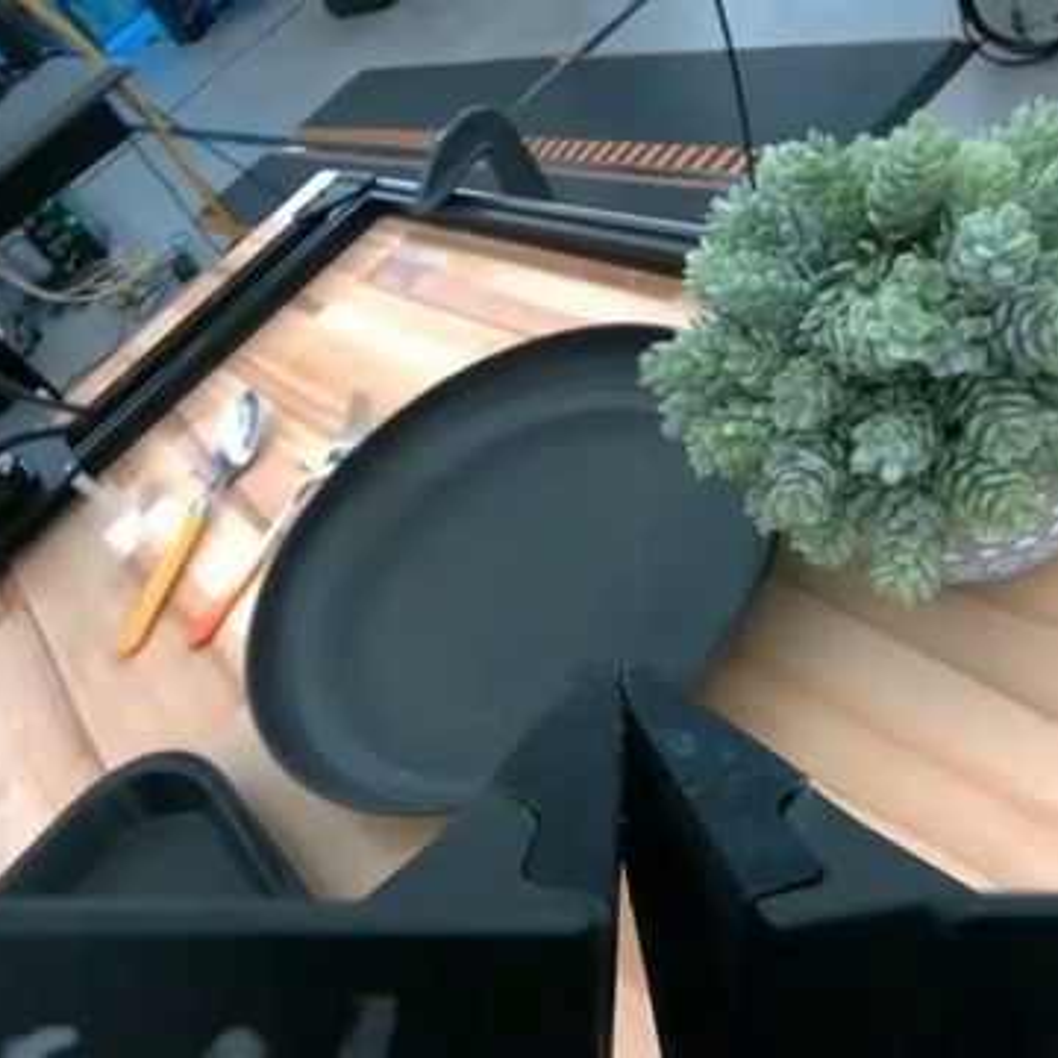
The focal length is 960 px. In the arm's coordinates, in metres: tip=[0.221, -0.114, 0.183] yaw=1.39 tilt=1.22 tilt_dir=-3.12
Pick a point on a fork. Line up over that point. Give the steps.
Fork: pixel (204, 630)
Where the gripper would land: below the picture
Gap right in the picture ≈ -0.304 m
Gap up in the picture ≈ 0.265 m
Picture right, in the arm's axes = (cos(yaw), sin(yaw)) = (cos(1.39), sin(1.39)) = (0.180, 0.984)
Picture up, in the arm's axes = (-sin(yaw), cos(yaw)) = (-0.984, 0.180)
Move = gap right · picture right + gap up · picture up = -0.304 · (0.180, 0.984) + 0.265 · (-0.984, 0.180) = (-0.315, -0.251) m
New position = tip + move = (0.221, -0.114) + (-0.315, -0.251) = (-0.094, -0.365) m
Length of the move = √((-0.315)² + (-0.251)²) = 0.403 m
Lined up before moving (within 0.02 m)? 0.403 ≥ 0.02, so no
